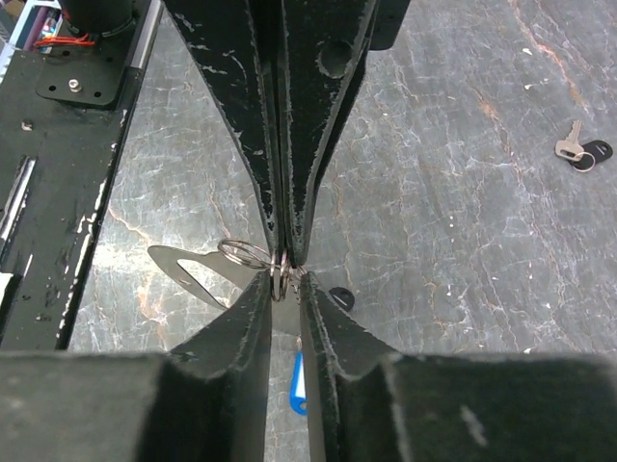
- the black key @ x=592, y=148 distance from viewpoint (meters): 0.410
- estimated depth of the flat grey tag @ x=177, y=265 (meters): 0.324
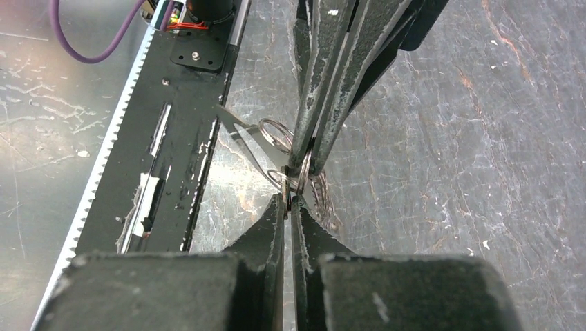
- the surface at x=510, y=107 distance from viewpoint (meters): 0.426
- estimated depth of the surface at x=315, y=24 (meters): 0.093
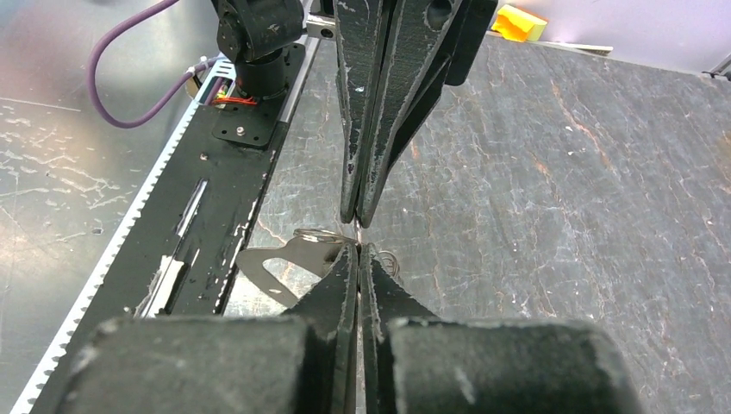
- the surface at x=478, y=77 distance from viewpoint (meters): 0.566
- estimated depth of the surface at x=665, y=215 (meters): 0.468
